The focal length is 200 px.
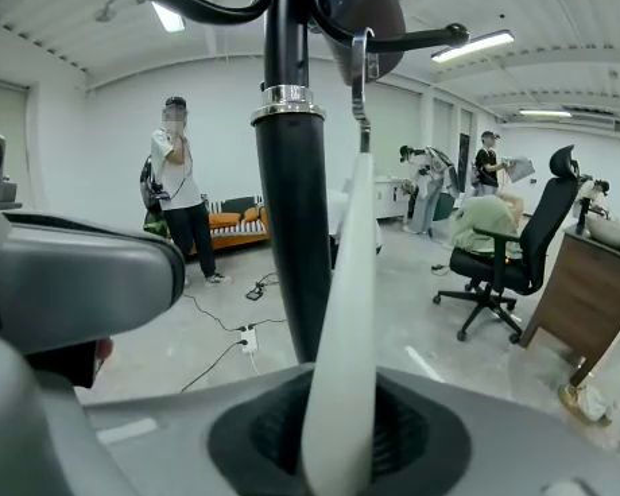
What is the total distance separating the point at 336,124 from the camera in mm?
3088

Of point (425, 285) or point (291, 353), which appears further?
point (425, 285)

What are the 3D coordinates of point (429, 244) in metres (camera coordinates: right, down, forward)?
(1.636, -0.067, 2.505)

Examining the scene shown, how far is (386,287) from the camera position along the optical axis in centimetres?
168.5

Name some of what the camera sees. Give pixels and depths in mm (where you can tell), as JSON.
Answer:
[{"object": "metal hook", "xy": [361, 76]}, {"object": "office chair", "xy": [511, 251], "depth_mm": 931}, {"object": "hanger", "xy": [351, 322]}]

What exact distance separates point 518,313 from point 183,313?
2692 mm

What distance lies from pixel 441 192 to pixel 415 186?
0.40 m

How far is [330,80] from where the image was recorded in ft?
9.33

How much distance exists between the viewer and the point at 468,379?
743 millimetres

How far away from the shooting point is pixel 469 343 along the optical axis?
0.96 m

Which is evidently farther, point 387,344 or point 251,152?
point 251,152

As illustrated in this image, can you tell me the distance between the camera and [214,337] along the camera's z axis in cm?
128.8

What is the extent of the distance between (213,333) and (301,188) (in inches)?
59.10

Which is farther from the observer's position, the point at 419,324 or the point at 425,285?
the point at 425,285

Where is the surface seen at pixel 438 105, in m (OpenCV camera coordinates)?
(2.708, -3.264, 3.494)

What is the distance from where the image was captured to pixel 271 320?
4.712ft

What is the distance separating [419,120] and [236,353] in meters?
4.84

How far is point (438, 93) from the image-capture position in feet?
10.75
